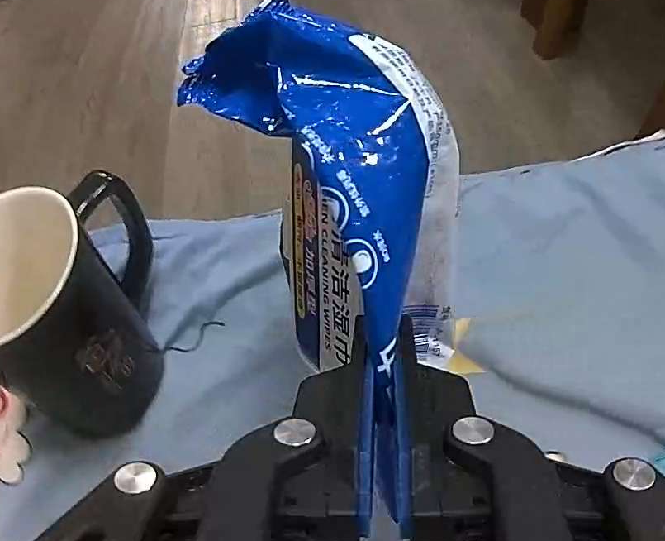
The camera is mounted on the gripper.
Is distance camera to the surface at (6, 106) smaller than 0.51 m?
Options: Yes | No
No
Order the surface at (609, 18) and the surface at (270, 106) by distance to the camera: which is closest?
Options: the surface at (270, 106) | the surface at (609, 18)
the surface at (270, 106)
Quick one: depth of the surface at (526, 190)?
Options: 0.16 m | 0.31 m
0.31 m
